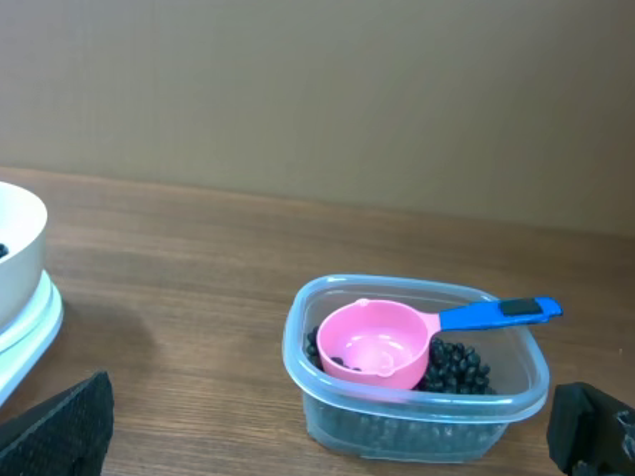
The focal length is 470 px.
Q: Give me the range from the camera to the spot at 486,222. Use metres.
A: 0.628
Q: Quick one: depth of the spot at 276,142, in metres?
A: 0.603
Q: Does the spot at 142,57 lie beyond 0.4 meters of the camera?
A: Yes
